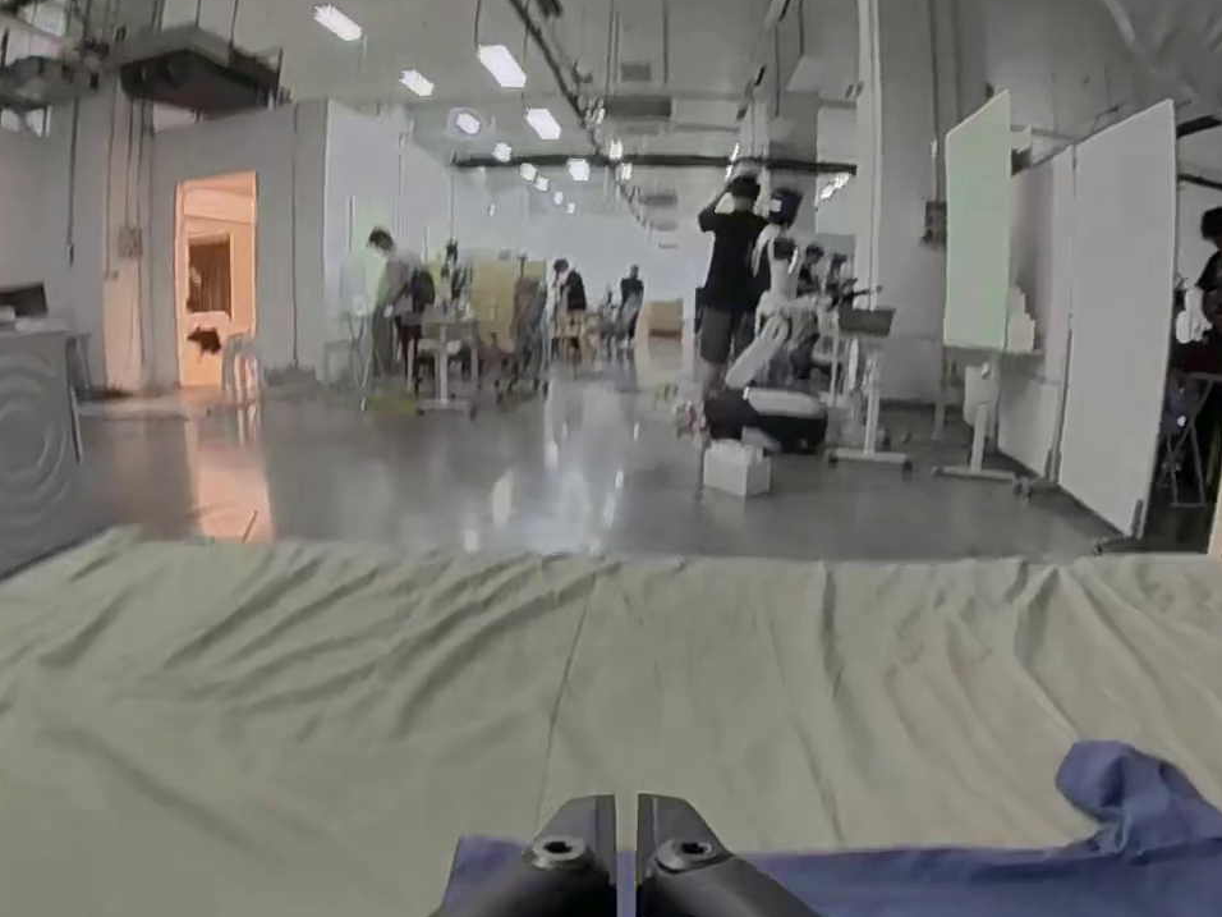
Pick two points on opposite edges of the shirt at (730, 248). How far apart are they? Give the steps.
True size ≈ 61.4 cm
Edge pixels: (727, 309), (733, 210)
Size in pixels = sqrt((733 - 727)^2 + (309 - 210)^2) = 99 px
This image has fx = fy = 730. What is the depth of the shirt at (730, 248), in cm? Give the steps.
Depth = focal length * true size / size in pixels = 730 * 61.4 / 99 = 452.7 cm
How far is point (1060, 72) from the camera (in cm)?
543.9
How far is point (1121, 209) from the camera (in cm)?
249.6
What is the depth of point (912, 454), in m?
4.24
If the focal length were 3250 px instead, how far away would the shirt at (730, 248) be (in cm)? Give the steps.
Depth = focal length * true size / size in pixels = 3250 * 61.4 / 99 = 2015.7 cm
